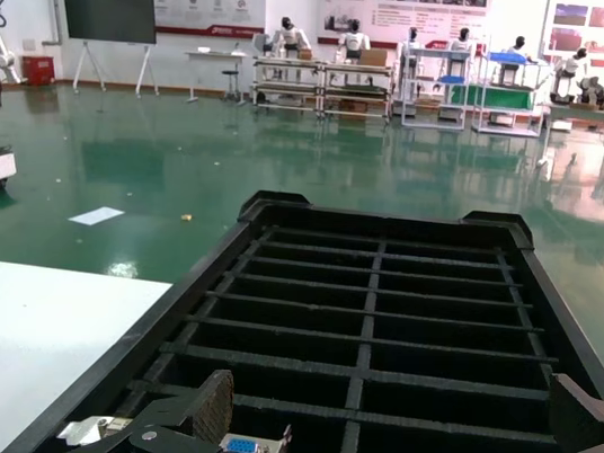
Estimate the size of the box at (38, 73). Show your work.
True span: about 41.9 cm
Opposite edges: (38, 56), (38, 85)
Span in pixels = 85 - 56 = 29 px
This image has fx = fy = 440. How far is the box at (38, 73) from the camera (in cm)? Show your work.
Depth = focal length * true span / span in pixels = 440 * 41.9 / 29 = 635.7 cm
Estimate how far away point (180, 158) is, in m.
3.84
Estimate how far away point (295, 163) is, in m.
3.92
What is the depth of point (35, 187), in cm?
294.8
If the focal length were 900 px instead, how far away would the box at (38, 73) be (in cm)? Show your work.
Depth = focal length * true span / span in pixels = 900 * 41.9 / 29 = 1300.3 cm
